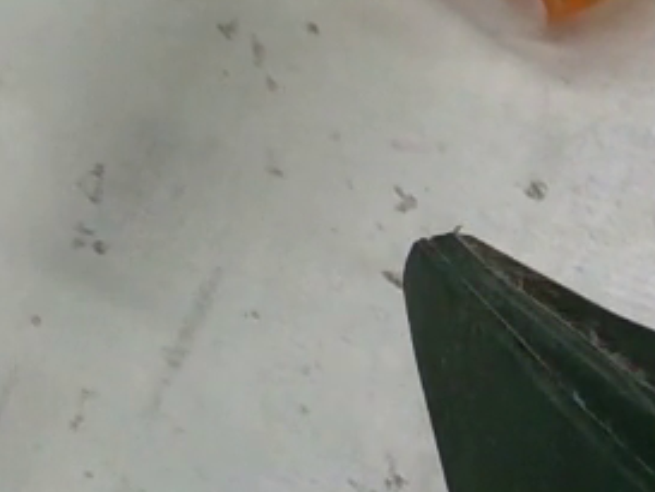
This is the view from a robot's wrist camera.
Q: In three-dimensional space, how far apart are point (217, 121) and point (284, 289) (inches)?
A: About 2.6 in.
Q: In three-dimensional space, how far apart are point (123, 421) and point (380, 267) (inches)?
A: About 3.8 in.
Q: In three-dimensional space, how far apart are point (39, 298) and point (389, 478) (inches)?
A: About 5.5 in.
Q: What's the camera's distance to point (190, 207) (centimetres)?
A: It's 34.4 cm away.
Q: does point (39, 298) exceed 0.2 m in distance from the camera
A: yes
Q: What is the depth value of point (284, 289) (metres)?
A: 0.321 m from the camera.
